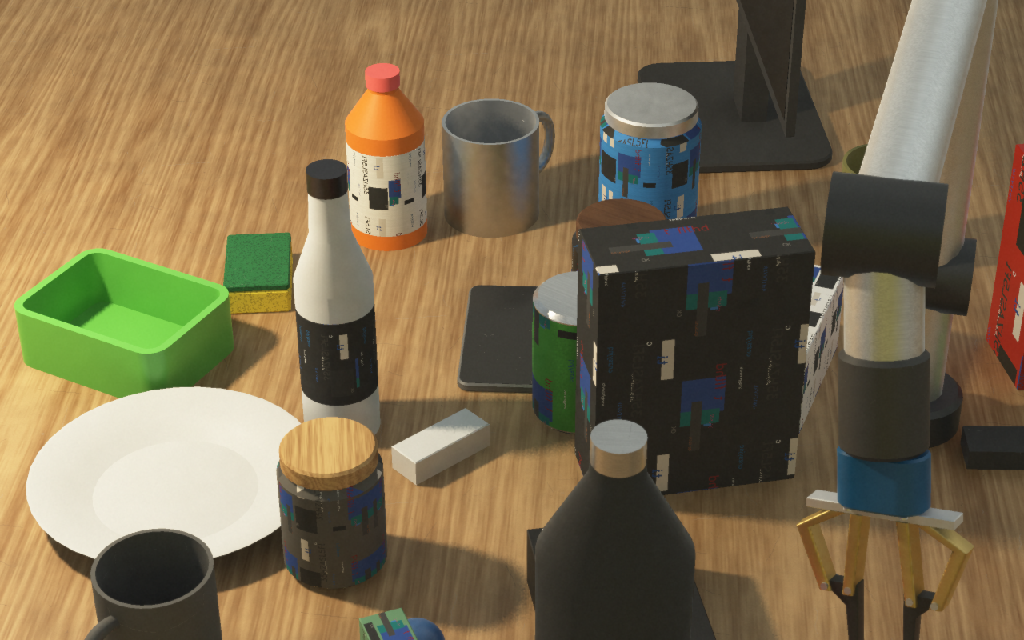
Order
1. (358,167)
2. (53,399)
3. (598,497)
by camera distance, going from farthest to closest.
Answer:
(358,167), (53,399), (598,497)

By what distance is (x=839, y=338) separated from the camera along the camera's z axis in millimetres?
1687

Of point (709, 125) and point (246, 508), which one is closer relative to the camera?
point (246, 508)

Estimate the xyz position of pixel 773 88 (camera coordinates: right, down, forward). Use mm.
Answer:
(227, -202, 1749)

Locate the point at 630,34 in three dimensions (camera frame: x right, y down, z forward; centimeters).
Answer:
(12.9, -30.9, 217.4)

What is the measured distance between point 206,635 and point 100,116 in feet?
2.769

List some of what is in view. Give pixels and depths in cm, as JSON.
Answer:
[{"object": "plate", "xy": [163, 470], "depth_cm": 153.4}, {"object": "monitor", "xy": [746, 99], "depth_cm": 197.0}]

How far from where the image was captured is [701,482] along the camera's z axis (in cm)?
151.2

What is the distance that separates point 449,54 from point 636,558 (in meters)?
1.152

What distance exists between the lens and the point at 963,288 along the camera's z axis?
1.477 metres

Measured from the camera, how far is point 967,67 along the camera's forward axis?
121.0 centimetres

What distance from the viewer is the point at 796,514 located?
149.3cm

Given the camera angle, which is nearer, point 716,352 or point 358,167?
point 716,352

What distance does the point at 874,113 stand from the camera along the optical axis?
2.020 m

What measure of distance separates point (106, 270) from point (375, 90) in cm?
27.7

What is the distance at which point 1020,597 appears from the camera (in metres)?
1.416

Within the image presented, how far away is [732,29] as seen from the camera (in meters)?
2.183

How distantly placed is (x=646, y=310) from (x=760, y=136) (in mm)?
590
